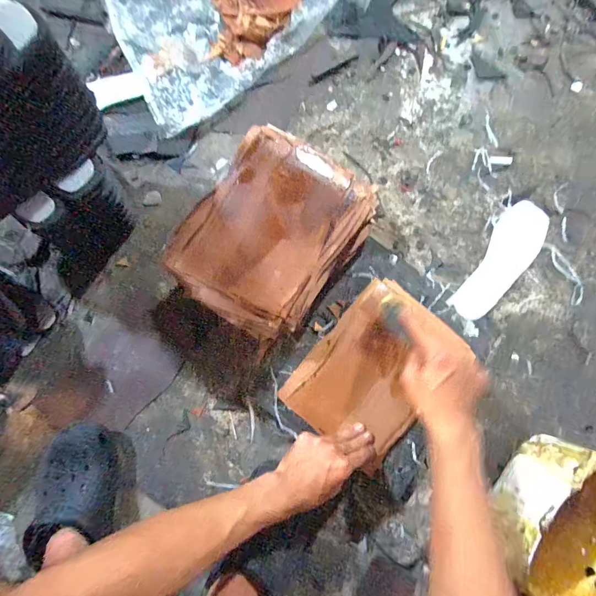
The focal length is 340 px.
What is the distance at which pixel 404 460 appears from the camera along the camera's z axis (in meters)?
0.514

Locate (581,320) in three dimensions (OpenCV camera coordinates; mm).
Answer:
(469, 37, 567)

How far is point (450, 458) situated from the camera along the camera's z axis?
363 millimetres

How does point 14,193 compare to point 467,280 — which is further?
point 467,280

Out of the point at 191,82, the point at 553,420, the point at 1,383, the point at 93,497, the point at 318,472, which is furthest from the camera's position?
the point at 191,82

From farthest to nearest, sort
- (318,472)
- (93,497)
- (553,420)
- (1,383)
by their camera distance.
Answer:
1. (1,383)
2. (553,420)
3. (93,497)
4. (318,472)

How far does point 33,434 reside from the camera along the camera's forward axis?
1.816 ft

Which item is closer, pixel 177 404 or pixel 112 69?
pixel 177 404

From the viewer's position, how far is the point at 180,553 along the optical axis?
1.061 feet

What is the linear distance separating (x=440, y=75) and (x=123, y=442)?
2.772ft

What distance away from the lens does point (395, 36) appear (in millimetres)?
659

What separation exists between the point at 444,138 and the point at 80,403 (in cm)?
77.6

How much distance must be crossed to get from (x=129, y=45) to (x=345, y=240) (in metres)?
0.529

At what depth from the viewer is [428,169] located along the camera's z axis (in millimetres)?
617

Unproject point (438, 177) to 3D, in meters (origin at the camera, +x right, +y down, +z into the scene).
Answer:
(0.251, -0.215, 0.614)

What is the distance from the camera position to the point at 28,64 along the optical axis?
15.04 inches

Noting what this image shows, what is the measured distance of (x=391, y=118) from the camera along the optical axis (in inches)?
25.04

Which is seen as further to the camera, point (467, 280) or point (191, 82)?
point (191, 82)

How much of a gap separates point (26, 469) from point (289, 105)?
0.748m

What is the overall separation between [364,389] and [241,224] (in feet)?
0.992

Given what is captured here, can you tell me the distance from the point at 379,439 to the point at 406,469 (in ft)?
0.194

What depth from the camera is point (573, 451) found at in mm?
441

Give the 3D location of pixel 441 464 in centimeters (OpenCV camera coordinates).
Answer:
(15.4, 17.9, 36.8)
